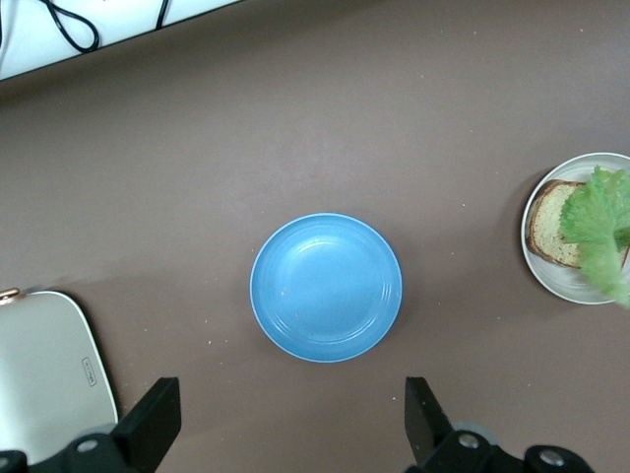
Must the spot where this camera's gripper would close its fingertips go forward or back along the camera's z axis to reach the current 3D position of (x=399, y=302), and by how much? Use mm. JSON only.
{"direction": "forward", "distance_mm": 337}

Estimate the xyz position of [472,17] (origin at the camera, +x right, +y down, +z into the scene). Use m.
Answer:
(0.200, -0.291, 0.493)

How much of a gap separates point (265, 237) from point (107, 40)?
1.083 feet

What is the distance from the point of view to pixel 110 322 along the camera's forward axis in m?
0.526

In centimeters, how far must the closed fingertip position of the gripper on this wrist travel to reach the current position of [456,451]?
8.0

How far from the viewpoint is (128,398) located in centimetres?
53.6

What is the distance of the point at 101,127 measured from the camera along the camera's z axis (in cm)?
50.5

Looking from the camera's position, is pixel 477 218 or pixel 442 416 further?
pixel 477 218

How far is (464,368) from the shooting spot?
533 mm

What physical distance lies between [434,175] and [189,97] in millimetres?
342

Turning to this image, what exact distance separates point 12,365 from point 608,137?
2.491 ft

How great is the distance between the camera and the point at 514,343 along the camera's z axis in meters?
0.530

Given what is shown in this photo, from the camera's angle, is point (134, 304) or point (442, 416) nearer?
point (442, 416)

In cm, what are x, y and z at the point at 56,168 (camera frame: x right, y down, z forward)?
(-35.2, -9.6, 50.9)

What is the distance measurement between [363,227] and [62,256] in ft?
1.352

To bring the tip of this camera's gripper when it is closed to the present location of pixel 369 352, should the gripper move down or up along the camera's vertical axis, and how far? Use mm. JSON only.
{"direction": "down", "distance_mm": 93}

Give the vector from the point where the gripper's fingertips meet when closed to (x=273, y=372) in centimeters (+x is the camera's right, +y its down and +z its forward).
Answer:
(-5.3, 12.3, 36.9)

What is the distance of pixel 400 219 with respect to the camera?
1.690ft

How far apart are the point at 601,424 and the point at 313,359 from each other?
1.392 ft

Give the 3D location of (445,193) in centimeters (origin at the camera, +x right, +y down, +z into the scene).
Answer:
(17.1, -6.3, 51.2)

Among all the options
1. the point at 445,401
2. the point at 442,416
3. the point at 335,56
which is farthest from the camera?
the point at 445,401

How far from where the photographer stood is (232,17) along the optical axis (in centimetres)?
49.4

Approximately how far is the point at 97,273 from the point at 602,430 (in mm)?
744

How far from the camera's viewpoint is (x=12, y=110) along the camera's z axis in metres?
0.503

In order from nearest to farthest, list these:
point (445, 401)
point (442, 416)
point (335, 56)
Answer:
point (442, 416)
point (335, 56)
point (445, 401)

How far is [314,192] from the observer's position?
512mm

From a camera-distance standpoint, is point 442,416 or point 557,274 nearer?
point 442,416
